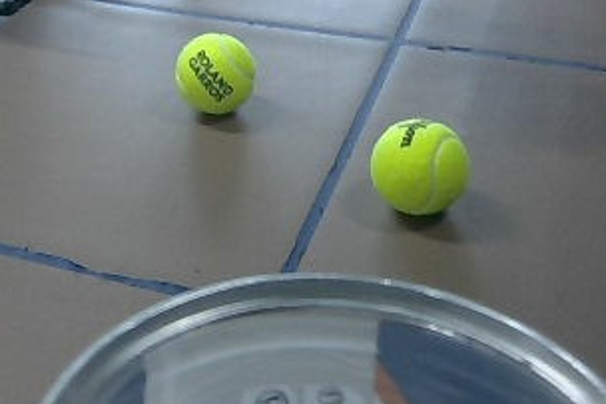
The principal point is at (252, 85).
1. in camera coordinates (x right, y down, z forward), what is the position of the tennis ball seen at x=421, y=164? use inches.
[4.9, 2.3, 26.6]
